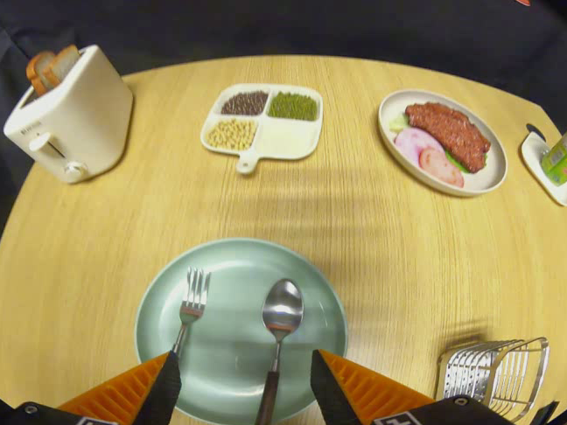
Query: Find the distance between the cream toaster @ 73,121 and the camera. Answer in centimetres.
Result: 28.3 cm.
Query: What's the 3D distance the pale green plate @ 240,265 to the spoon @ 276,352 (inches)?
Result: Around 4.4 in, point to point.
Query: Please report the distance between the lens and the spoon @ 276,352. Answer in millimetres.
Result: It's roughly 250 mm from the lens.
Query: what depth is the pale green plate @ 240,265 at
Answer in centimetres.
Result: It's about 29.4 cm away.
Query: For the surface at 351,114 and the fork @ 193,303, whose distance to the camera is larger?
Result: The surface at 351,114 is further away.
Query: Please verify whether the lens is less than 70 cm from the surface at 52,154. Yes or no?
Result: yes
